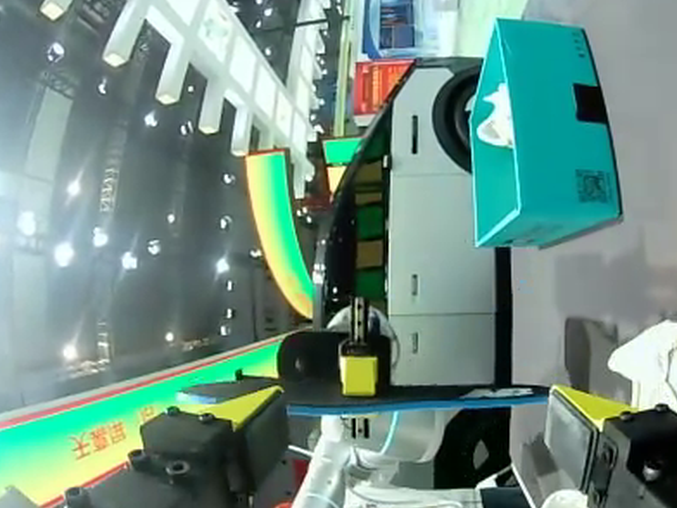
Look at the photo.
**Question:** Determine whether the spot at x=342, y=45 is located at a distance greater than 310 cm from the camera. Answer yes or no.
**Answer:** Yes

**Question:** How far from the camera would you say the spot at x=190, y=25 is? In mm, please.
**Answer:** Approximately 5722 mm

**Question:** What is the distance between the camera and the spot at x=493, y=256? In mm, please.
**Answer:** Approximately 2554 mm

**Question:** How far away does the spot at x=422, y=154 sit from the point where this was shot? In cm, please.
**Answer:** Approximately 271.2 cm

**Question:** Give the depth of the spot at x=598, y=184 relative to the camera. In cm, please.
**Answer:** Approximately 35.5 cm

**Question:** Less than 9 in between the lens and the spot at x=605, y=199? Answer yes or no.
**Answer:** No

